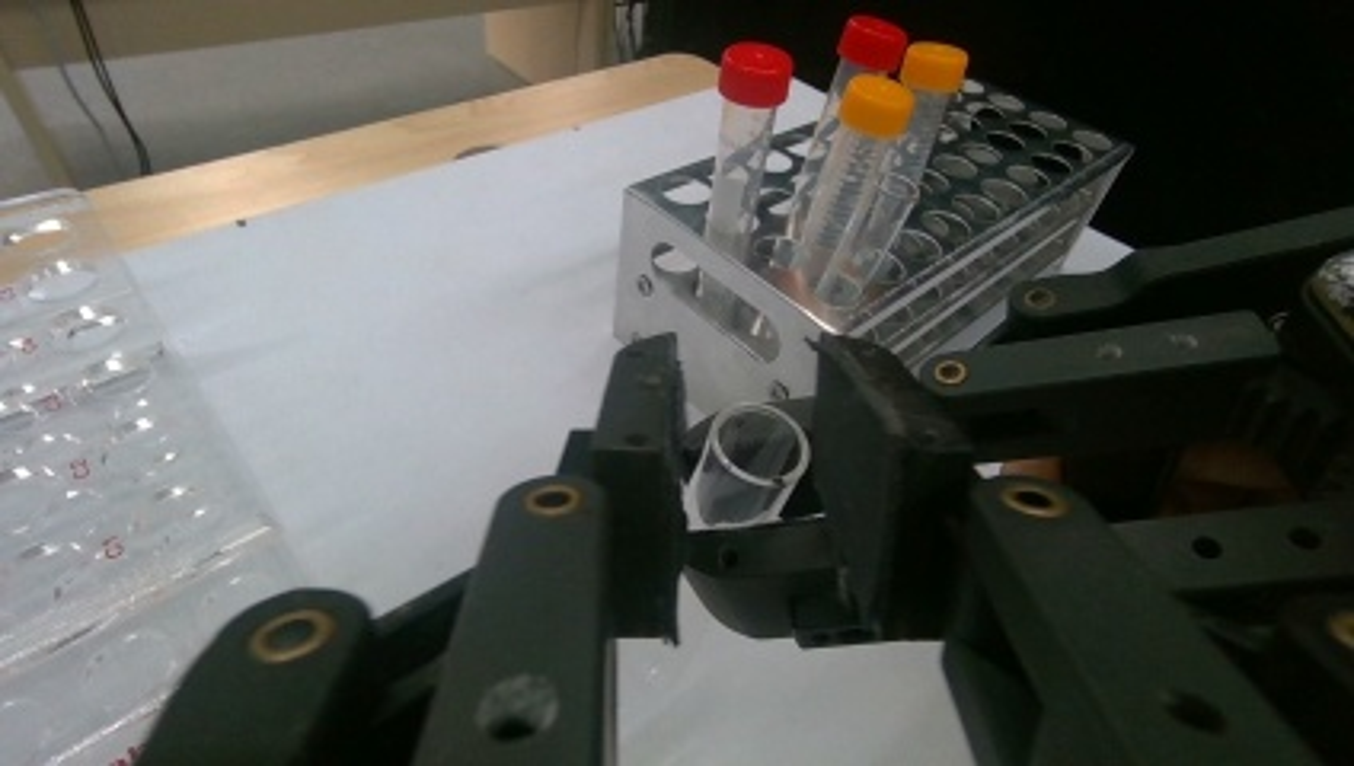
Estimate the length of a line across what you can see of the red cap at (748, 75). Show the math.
Real size ≈ 2.0 cm
Edge pixels: (720, 75), (790, 75)
Size in pixels = 790 - 720 = 70 px
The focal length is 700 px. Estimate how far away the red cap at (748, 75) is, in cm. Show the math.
Depth = focal length * real size / size in pixels = 700 * 2.0 / 70 = 20.0 cm
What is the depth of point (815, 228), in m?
0.241
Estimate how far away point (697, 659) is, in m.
0.210
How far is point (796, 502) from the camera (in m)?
0.112
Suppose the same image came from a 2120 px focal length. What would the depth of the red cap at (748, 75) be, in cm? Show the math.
Depth = focal length * real size / size in pixels = 2120 * 2.0 / 70 = 60.6 cm
